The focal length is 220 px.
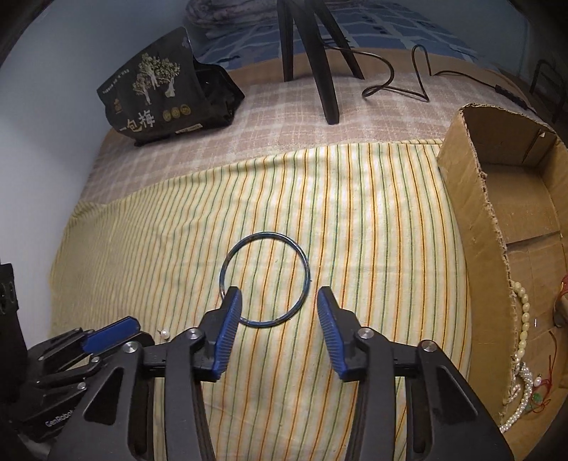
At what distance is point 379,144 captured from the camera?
0.167m

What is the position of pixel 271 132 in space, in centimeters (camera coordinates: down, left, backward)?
(-11.1, 0.8, -21.5)

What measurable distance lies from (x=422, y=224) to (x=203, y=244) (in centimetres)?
17.8

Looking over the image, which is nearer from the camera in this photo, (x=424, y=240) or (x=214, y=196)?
(x=424, y=240)

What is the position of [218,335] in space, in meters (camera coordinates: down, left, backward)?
(0.039, 0.024, -0.077)

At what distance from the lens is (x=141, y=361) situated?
57mm

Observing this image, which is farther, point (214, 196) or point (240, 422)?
point (214, 196)

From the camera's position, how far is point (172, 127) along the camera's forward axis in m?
0.250

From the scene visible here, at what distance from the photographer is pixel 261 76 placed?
0.929ft

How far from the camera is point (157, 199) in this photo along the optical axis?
0.744ft

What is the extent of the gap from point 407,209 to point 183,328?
20.1cm

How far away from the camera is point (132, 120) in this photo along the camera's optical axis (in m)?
0.252

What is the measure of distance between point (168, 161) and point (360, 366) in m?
0.299

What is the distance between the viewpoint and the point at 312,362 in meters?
0.124

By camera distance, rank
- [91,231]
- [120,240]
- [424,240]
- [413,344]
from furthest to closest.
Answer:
[91,231]
[120,240]
[424,240]
[413,344]

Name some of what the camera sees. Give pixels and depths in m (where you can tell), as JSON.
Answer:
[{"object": "thin dark bangle", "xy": [265, 279]}, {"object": "black snack bag", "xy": [167, 92], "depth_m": 0.204}, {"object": "tripod leg", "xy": [325, 71], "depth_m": 0.172}, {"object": "open cardboard box", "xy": [497, 227]}, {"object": "earring", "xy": [164, 333], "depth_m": 0.161}]

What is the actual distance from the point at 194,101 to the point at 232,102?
5.7cm

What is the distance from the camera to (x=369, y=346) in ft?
0.220
